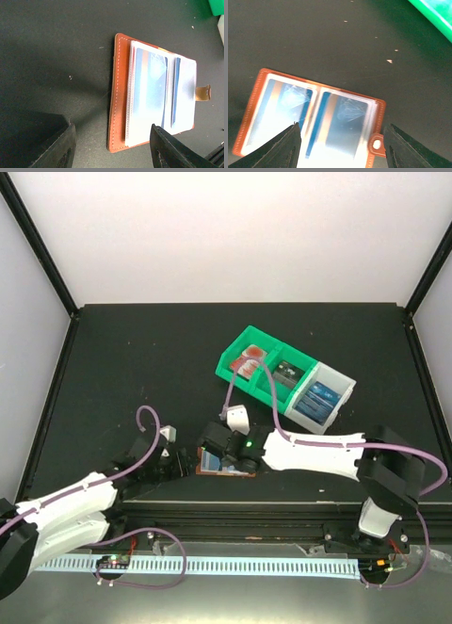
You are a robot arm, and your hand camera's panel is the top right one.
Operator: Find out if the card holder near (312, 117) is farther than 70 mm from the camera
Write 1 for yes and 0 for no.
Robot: 1
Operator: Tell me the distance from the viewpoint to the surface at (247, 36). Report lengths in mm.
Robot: 179 mm
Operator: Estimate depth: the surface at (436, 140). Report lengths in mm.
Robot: 165 mm
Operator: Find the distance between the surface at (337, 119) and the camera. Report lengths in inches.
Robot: 6.5 in
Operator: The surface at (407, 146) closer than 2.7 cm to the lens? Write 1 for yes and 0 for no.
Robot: 0
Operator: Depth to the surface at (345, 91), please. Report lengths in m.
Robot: 0.171 m
